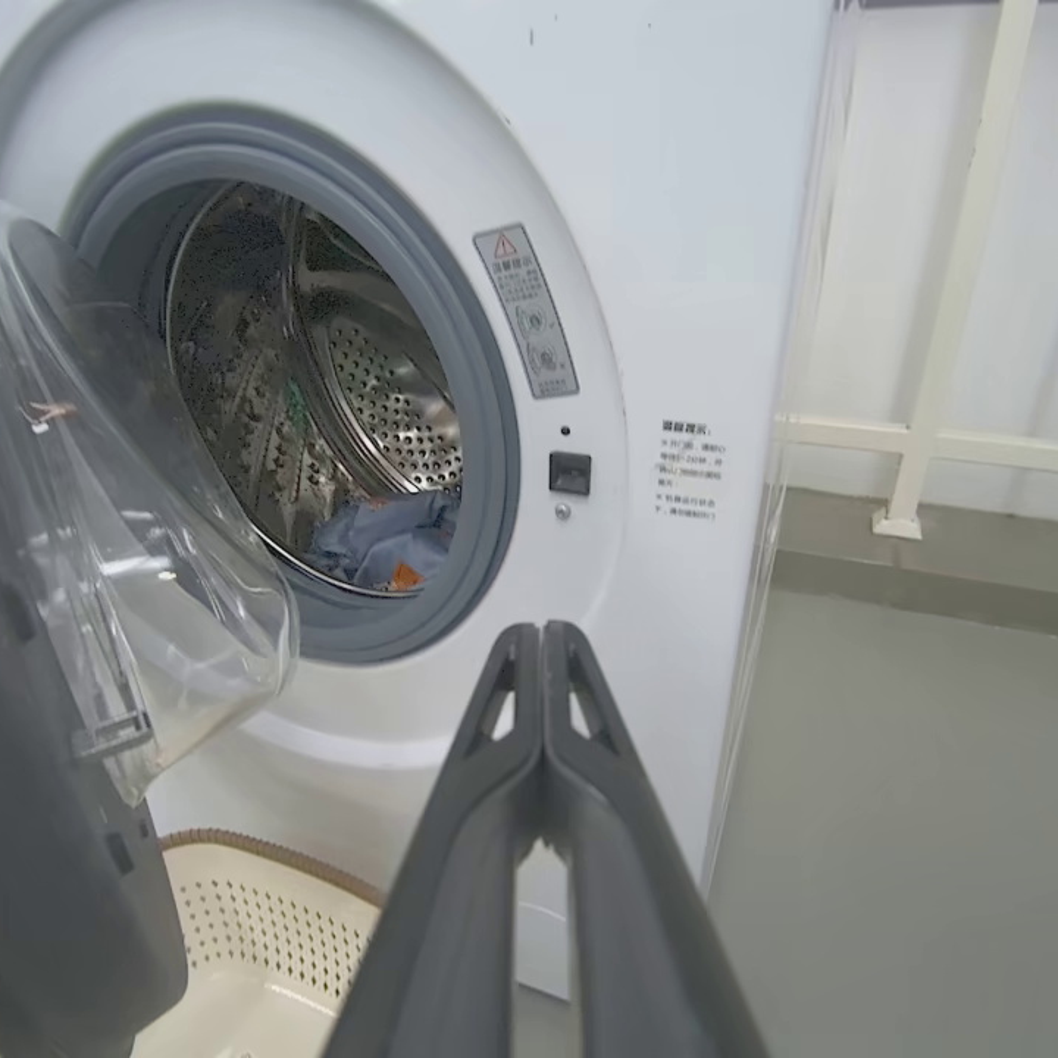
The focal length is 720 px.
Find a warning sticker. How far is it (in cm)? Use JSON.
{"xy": [501, 244], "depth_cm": 32.0}
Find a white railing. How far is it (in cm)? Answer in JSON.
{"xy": [920, 438], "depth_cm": 101.6}
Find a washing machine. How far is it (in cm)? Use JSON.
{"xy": [431, 207], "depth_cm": 32.6}
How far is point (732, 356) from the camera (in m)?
0.29
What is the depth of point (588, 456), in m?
0.35
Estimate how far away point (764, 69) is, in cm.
24.2
